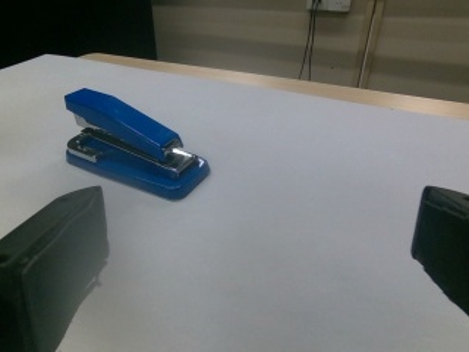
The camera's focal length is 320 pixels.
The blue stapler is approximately 56 millimetres in width.
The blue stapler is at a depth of 261 millimetres.
